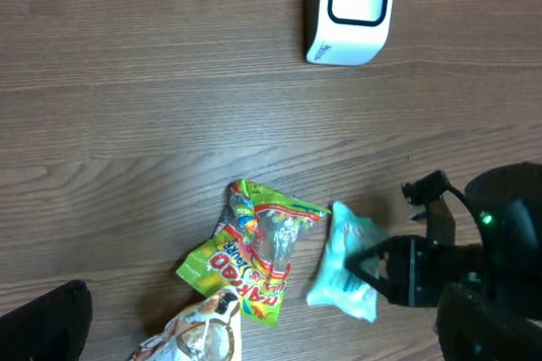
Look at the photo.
1. left/right distance from the fingertips to the colorful candy bag at (242, 259)
Left by 21 millimeters.
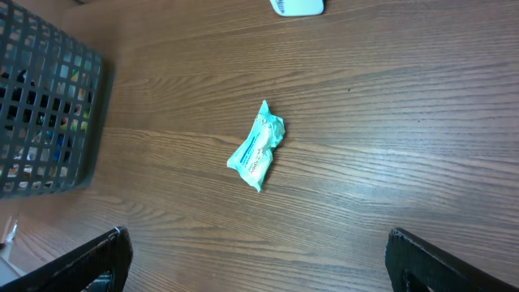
2. left/right distance from the fingertips to the mint-green pouch
Left by 15 millimeters.
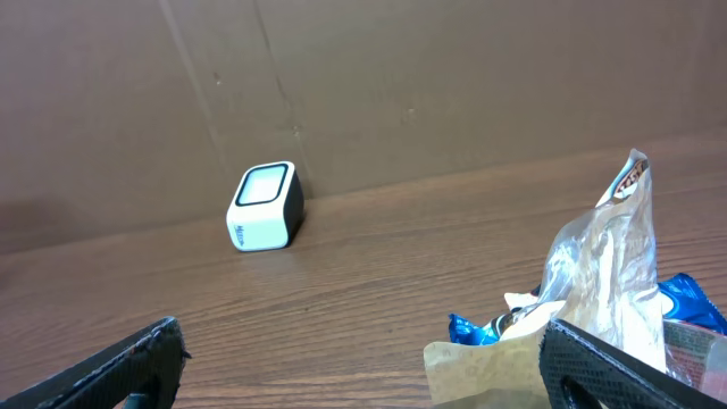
3. left/right distance from the fingertips to the blue Oreo pack at (693, 310)
Right by 230 millimeters.
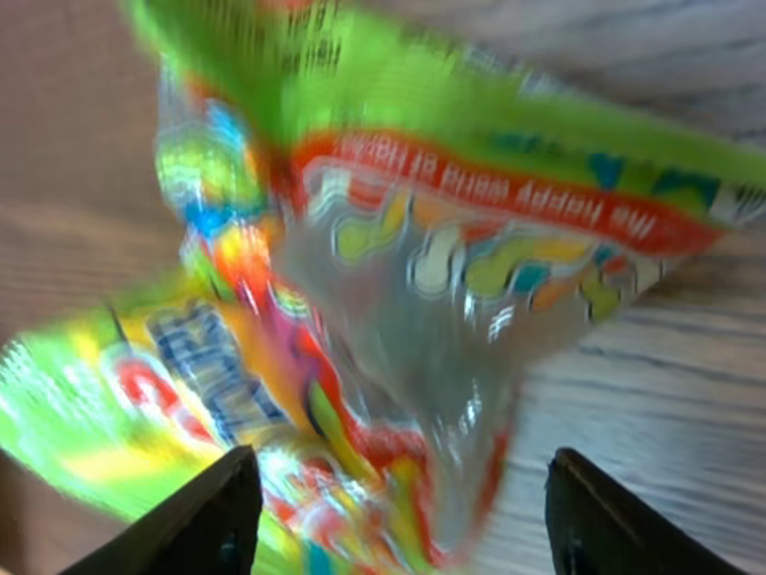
4. left/right distance from the fingertips to the colorful candy bag at (434, 208)
Right by 7 millimeters.
